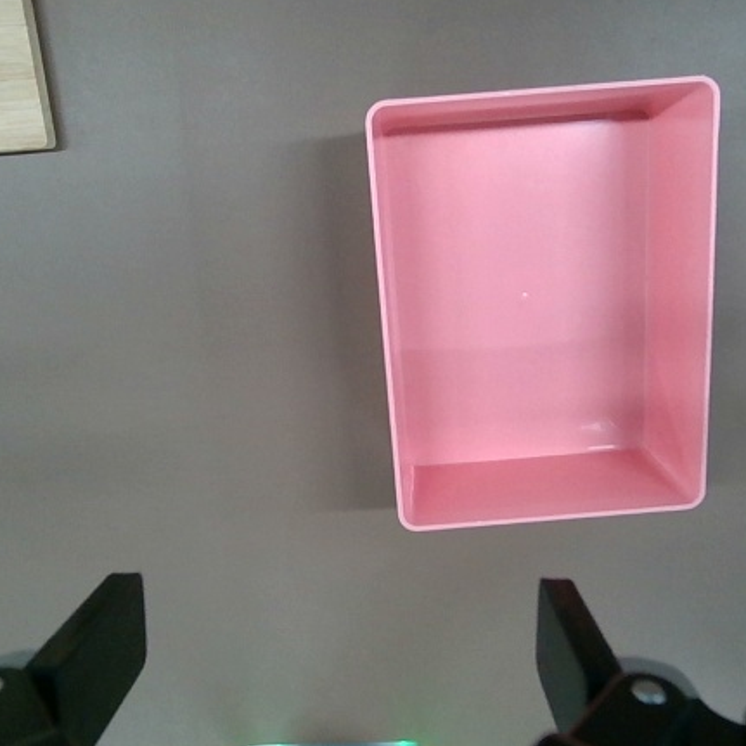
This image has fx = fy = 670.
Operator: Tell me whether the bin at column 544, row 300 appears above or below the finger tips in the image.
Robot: Above
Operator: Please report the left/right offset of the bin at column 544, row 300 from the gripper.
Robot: 6 in to the right
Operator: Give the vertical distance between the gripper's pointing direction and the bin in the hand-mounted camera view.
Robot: 2 in up
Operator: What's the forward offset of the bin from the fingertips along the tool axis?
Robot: About 17 in
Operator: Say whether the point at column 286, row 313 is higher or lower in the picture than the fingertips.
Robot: Higher
